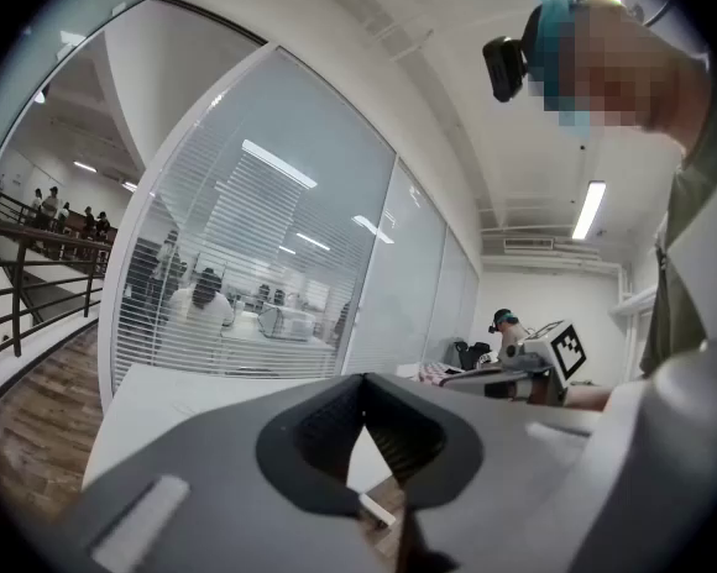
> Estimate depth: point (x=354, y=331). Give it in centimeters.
It's roughly 106.4 centimeters from the lens.
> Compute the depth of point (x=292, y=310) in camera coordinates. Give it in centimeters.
It's about 81.8 centimeters away.
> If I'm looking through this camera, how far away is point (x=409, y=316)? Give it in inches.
Looks like 58.3 inches.
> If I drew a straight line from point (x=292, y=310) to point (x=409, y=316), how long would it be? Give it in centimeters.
About 98.9 centimeters, straight-line.
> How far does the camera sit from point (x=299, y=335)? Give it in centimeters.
Roughly 85.3 centimeters.
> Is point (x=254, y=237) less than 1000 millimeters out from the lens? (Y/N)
Y
